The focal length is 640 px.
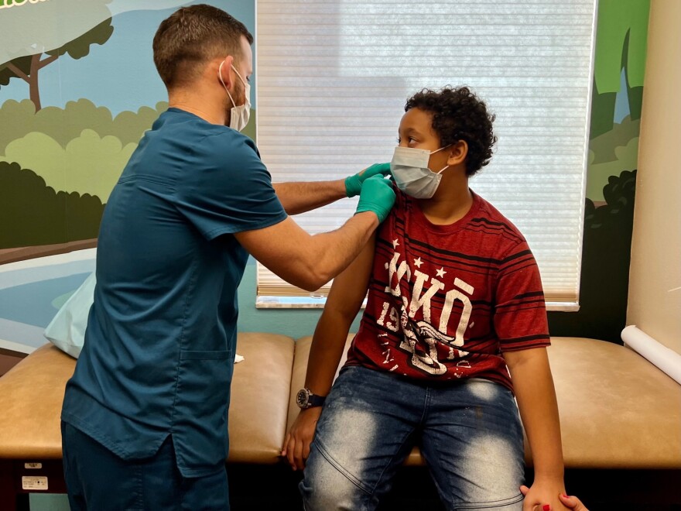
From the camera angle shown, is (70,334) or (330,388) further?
(70,334)

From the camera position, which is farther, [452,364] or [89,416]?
[452,364]

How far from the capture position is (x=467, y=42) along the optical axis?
2.51m

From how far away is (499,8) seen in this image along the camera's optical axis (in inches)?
98.4

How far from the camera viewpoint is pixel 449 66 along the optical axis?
2521 millimetres

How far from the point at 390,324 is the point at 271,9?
55.4 inches

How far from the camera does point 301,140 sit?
100 inches

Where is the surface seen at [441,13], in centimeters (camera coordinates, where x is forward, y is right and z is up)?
(250, 39, 94)

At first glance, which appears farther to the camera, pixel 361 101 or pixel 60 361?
pixel 361 101

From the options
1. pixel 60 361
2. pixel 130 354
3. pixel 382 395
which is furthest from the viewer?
pixel 60 361

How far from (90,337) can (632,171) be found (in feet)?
7.00

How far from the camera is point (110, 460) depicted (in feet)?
4.27

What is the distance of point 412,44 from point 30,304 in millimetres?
1851

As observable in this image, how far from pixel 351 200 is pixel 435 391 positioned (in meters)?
1.11

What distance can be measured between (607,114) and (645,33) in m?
0.33

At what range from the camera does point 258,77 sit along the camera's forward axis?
2.50 metres

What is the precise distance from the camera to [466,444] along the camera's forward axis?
5.12ft

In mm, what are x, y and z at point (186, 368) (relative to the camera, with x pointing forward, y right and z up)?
(1341, -320, -234)

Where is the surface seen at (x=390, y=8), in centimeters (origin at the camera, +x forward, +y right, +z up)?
(249, 19, 95)

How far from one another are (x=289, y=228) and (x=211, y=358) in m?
0.32

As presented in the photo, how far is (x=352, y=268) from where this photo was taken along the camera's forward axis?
177 cm

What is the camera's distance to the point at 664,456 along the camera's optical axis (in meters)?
1.73

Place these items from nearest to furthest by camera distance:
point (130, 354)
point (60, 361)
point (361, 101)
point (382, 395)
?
point (130, 354), point (382, 395), point (60, 361), point (361, 101)
